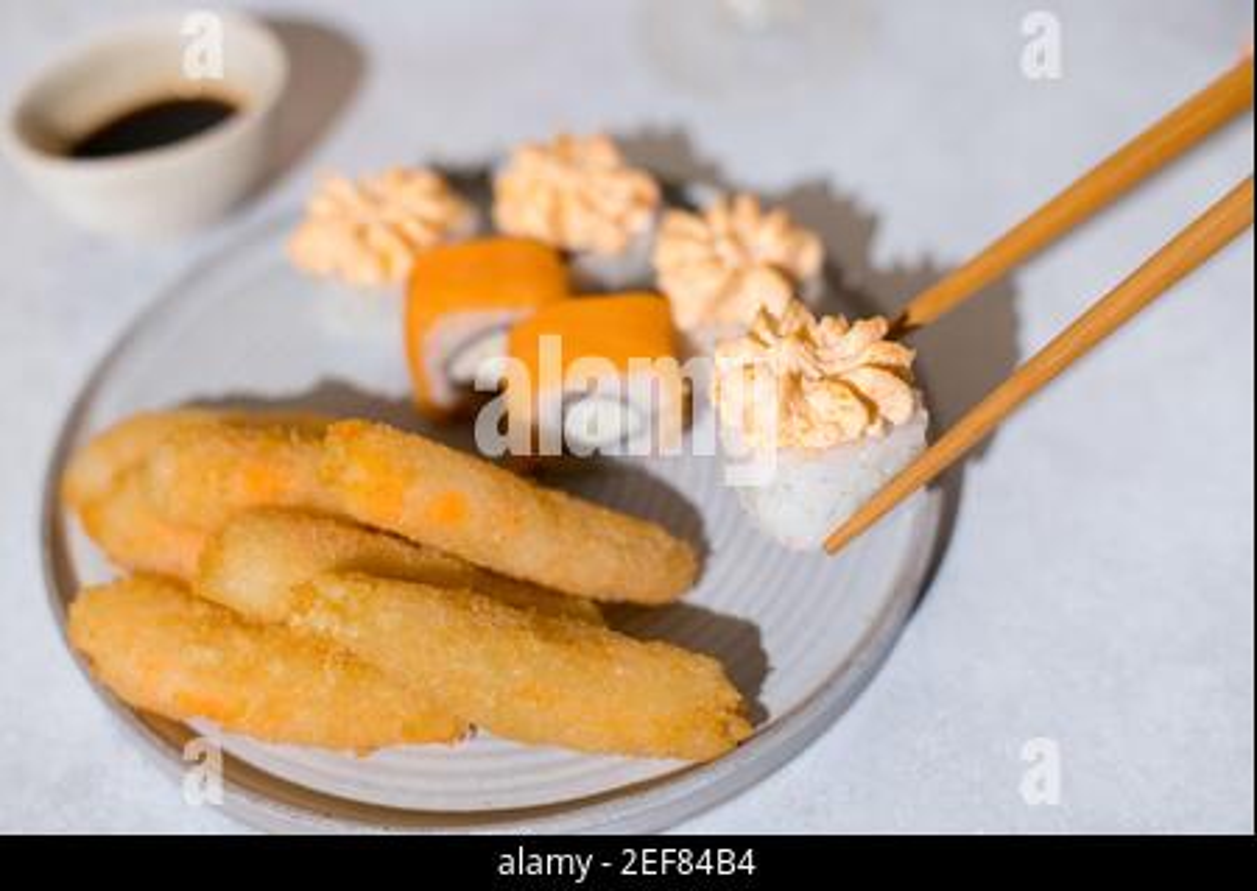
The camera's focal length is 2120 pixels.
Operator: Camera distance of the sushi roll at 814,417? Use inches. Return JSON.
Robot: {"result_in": 18.9}
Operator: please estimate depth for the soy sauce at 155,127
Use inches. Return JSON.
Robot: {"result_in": 24.7}
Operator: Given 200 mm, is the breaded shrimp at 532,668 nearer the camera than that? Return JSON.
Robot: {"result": false}
